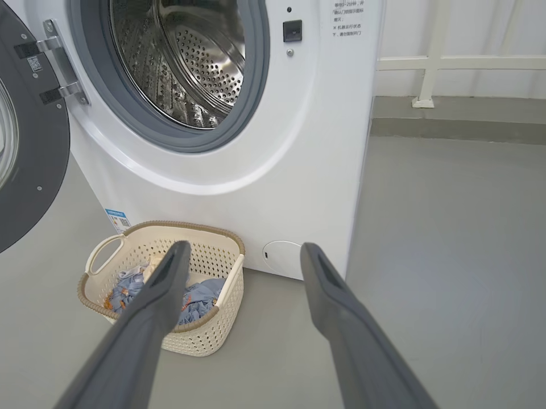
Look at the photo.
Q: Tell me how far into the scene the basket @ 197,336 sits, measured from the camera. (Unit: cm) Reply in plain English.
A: It's roughly 40.7 cm from the lens.
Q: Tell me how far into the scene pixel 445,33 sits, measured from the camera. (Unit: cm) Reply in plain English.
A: It's roughly 93.0 cm from the lens.
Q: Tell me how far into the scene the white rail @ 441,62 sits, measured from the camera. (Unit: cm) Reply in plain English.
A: It's roughly 98.6 cm from the lens.
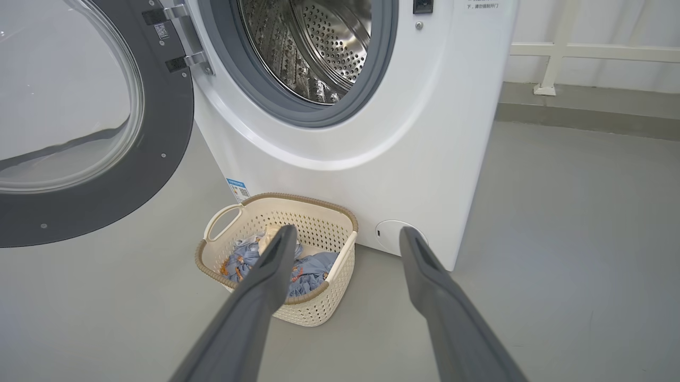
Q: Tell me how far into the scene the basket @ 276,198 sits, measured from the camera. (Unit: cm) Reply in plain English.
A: It's roughly 59.9 cm from the lens.
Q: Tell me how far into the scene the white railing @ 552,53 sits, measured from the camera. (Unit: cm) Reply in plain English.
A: It's roughly 84.3 cm from the lens.
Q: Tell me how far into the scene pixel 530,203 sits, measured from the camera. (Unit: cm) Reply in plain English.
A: It's roughly 64.8 cm from the lens.
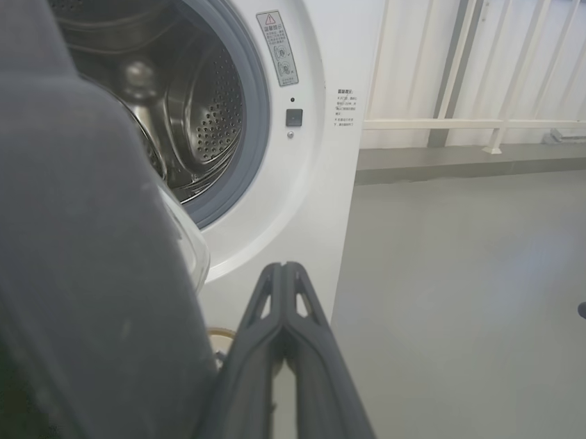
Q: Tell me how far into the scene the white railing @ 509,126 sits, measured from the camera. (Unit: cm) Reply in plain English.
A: It's roughly 145.9 cm from the lens.
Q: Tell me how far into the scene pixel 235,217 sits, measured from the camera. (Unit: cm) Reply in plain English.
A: It's roughly 48.0 cm from the lens.
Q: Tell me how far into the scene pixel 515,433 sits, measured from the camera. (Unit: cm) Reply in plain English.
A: It's roughly 55.9 cm from the lens.
